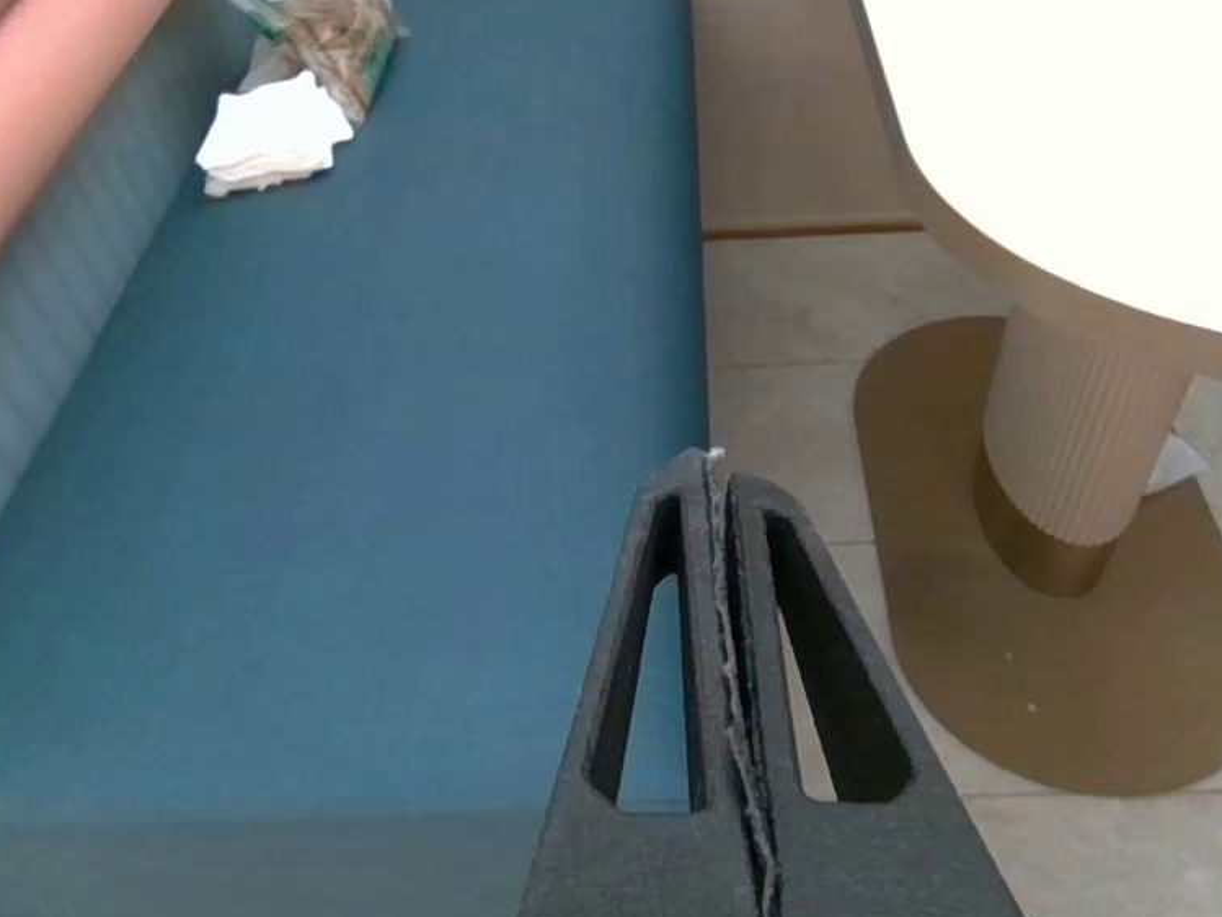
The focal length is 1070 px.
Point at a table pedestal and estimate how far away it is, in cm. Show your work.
Pixel: (1077, 630)
Opposite edges: (886, 586), (1217, 527)
Apparent span = sqrt((1217 - 886)^2 + (586 - 527)^2) = 336 px
Real span: about 39.8 cm
Depth = focal length * real span / apparent span = 1070 * 39.8 / 336 = 126.7 cm
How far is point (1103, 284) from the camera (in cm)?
37.5
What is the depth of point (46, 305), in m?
0.845
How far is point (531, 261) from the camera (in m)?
0.902
